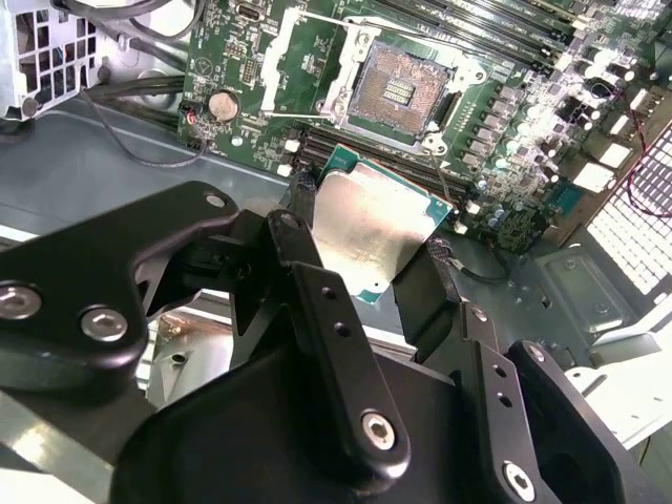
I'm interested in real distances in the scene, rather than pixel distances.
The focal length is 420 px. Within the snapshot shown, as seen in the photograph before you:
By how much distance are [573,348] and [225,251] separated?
0.230m

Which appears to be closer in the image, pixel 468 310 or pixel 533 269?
pixel 468 310

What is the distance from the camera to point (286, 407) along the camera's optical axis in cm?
6.8

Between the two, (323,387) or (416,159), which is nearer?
(323,387)

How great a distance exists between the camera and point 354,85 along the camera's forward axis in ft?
0.929

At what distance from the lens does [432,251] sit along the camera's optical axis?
146 mm

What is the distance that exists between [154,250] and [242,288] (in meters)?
0.031

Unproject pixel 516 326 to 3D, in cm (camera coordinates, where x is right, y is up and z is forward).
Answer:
(12.4, -5.2, 28.2)

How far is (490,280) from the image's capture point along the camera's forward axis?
1.017 feet

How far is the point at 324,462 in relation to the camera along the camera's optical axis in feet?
0.203

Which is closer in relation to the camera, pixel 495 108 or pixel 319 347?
pixel 319 347

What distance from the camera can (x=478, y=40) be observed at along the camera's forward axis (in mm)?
267

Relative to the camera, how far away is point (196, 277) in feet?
0.341

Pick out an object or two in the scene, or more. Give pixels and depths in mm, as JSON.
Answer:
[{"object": "cpu cover", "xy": [290, 64], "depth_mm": 280}]

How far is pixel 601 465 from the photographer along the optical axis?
0.085 meters

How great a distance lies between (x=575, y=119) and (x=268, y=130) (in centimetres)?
21.8

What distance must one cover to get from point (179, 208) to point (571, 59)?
27.6 cm

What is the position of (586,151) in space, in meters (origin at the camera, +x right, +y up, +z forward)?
(0.184, 0.072, 0.300)
